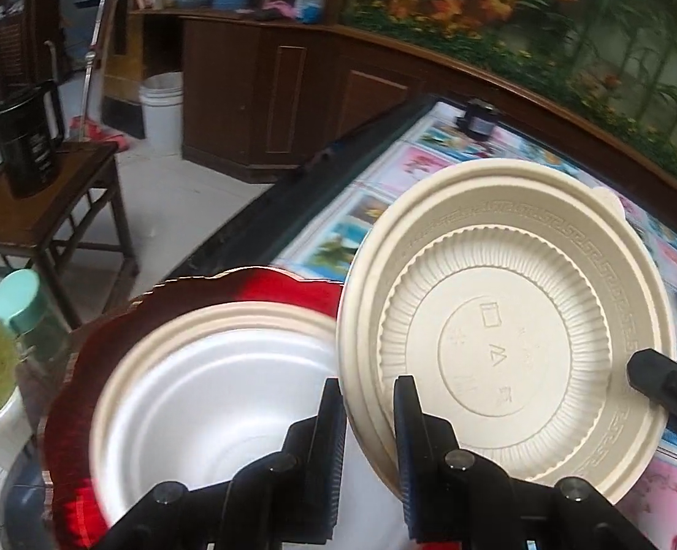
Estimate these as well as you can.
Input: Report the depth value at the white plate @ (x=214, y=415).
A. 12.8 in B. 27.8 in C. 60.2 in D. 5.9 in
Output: D. 5.9 in
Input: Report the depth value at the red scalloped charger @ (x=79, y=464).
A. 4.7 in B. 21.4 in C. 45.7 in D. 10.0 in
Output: A. 4.7 in
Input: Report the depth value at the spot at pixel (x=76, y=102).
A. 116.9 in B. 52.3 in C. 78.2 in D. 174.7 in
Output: C. 78.2 in
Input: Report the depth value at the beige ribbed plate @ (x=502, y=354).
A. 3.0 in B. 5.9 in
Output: B. 5.9 in
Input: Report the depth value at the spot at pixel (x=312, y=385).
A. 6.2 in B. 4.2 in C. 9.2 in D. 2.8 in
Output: A. 6.2 in
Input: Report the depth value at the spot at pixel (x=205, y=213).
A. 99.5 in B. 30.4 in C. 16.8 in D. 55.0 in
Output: D. 55.0 in
